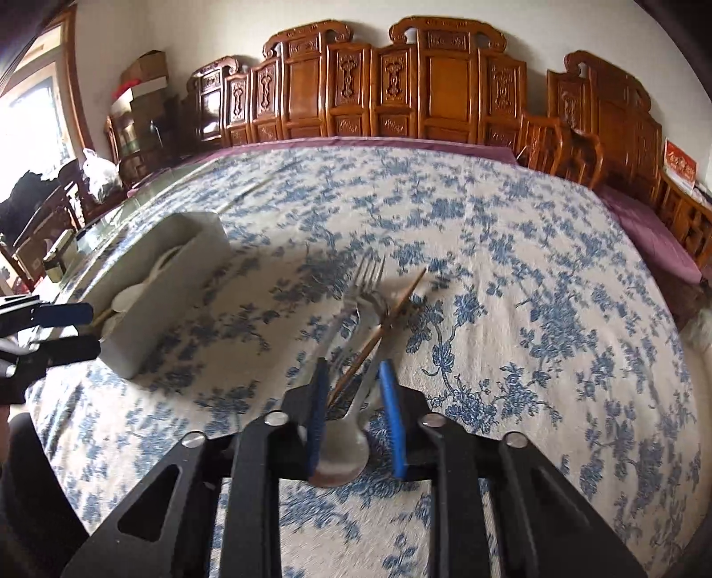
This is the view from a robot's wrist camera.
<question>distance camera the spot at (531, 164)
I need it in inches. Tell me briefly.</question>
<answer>The range from the camera to the spot at (531, 164) is 28.1 in.</answer>
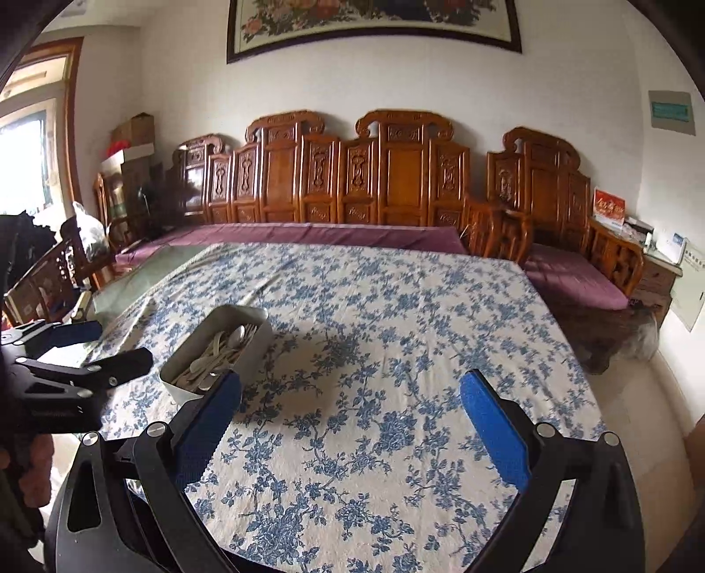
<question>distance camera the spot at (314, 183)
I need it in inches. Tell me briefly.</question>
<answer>The range from the camera to the spot at (314, 183) is 56.0 in.</answer>
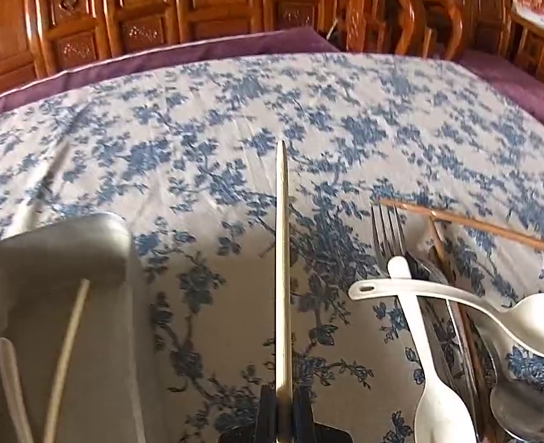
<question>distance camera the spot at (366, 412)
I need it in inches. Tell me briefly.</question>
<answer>The range from the camera to the spot at (366, 412) is 7.1 in.</answer>
